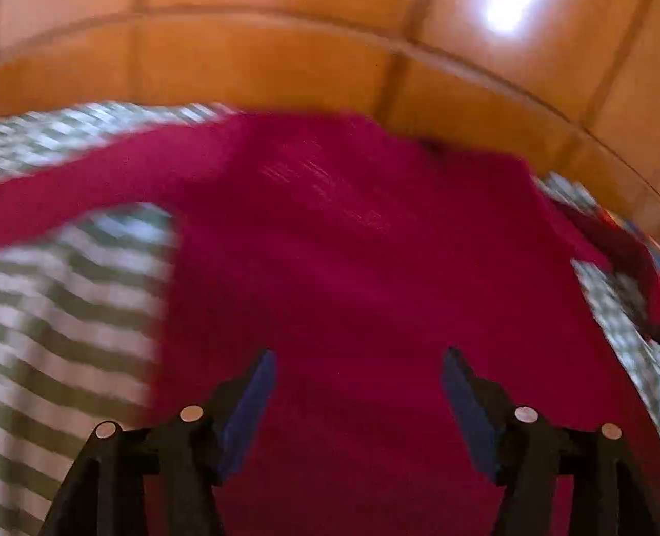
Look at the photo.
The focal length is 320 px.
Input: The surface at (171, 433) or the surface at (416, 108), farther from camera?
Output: surface at (416, 108)
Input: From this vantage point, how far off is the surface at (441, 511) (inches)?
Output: 4.9
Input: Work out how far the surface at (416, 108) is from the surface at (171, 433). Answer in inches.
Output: 20.2
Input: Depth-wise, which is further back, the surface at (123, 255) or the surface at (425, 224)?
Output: surface at (425, 224)
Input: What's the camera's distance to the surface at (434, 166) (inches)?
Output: 13.9
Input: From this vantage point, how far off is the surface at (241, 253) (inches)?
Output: 8.3
